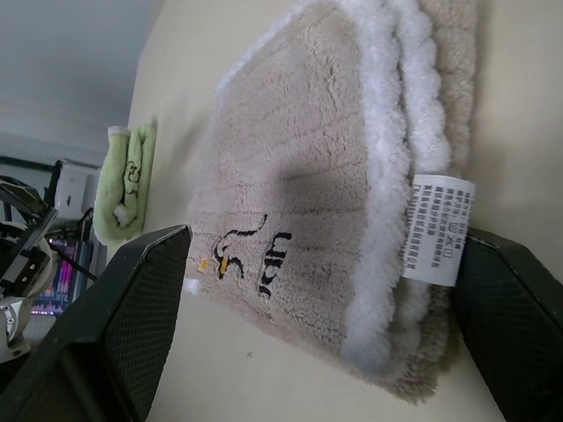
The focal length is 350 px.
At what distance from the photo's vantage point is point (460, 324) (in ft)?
0.272

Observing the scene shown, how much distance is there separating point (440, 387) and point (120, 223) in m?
0.411

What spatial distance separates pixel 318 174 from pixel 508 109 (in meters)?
0.054

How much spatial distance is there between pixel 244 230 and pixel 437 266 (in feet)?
0.278

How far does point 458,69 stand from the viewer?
0.091 metres

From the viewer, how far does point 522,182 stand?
8.1 cm

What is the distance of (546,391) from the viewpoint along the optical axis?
6.1cm

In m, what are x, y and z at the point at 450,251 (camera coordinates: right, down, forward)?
(0.040, 0.010, 0.081)

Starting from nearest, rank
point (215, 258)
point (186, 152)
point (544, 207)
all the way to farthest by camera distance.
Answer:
point (544, 207) → point (215, 258) → point (186, 152)

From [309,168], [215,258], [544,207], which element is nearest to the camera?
[544,207]

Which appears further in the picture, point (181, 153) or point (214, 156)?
point (181, 153)

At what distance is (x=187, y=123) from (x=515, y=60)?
28.1cm

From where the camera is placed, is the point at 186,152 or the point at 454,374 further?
the point at 186,152

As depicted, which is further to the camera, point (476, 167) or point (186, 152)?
point (186, 152)

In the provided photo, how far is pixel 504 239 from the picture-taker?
0.255 ft

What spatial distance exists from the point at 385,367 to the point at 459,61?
0.080m

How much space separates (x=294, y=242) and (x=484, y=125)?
61 millimetres

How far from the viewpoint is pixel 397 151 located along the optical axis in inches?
3.47

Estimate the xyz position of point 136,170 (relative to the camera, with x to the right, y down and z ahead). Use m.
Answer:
(-0.177, -0.051, 0.435)

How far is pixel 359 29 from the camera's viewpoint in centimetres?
10.1

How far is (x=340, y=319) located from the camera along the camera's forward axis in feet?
0.291

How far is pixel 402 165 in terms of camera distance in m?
0.087

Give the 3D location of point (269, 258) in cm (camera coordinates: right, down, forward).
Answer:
(-0.3, 1.7, 12.1)
